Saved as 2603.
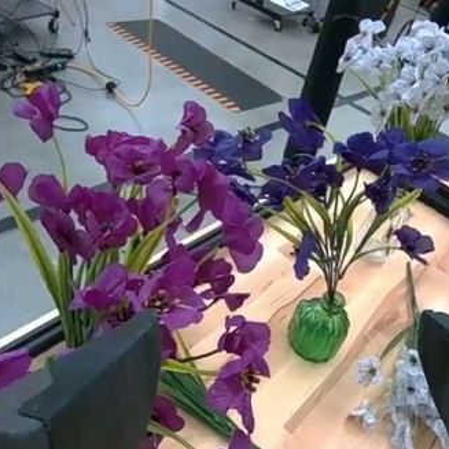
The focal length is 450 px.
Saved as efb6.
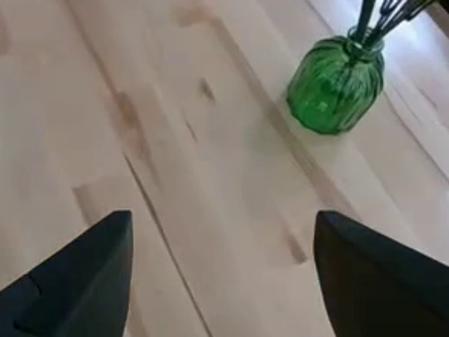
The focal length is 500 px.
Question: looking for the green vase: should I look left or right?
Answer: right

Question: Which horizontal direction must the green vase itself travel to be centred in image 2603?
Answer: left

